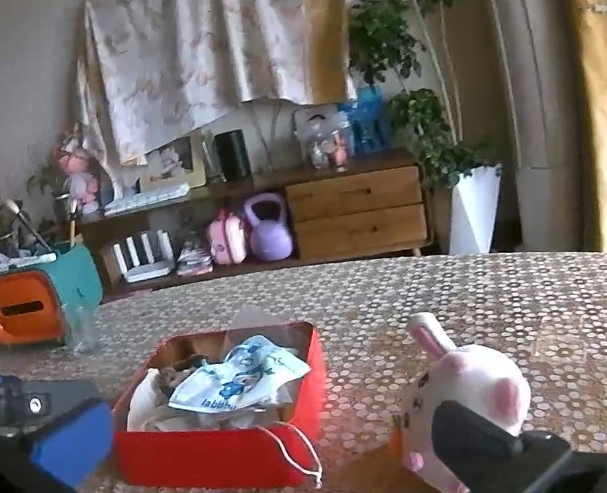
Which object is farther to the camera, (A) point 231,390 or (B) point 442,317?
(B) point 442,317

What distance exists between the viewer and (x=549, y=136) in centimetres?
161.0

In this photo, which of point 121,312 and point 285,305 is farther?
point 121,312

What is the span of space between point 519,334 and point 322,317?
10.61 inches

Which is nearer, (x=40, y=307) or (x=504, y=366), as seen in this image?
(x=504, y=366)

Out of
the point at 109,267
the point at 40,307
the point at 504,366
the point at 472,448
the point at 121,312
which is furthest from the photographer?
the point at 109,267

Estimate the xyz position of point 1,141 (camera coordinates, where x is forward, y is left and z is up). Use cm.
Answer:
(220.9, 157.3, 58.6)

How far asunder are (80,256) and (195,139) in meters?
1.426

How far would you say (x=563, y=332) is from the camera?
1.663ft

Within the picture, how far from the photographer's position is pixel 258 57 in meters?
1.902

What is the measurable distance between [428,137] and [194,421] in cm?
168.1

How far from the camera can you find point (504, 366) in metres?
0.307

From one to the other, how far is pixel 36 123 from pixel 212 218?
1.072m

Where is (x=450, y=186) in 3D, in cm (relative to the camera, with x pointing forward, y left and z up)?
(174.7, -53.8, 22.3)

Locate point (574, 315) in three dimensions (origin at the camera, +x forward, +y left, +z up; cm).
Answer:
(53.6, -33.3, -7.7)

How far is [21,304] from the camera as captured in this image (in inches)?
28.08

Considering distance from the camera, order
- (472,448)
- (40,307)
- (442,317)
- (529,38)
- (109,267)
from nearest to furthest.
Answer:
(472,448) → (442,317) → (40,307) → (529,38) → (109,267)

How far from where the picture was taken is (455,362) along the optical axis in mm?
314

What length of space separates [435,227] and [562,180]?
55.8 cm

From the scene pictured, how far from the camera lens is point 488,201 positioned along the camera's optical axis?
6.018ft

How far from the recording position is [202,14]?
6.184 ft

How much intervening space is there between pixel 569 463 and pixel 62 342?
0.827 meters

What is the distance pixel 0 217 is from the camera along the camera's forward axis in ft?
7.595
